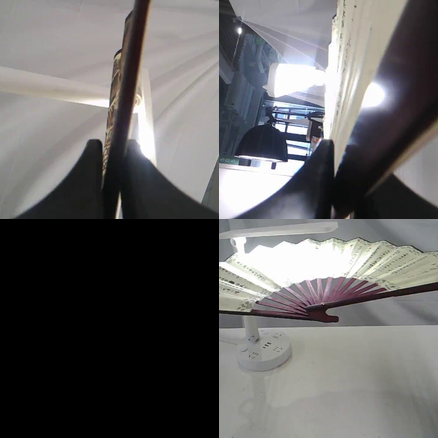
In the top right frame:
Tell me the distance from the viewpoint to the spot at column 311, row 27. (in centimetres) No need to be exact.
200 cm.
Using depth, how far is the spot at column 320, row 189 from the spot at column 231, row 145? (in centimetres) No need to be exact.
566 cm.
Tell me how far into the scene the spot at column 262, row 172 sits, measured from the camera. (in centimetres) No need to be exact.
457 cm.
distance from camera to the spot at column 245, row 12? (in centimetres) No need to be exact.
198 cm.
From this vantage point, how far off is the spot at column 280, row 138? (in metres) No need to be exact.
4.35 m.
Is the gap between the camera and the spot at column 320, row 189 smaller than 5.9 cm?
No.
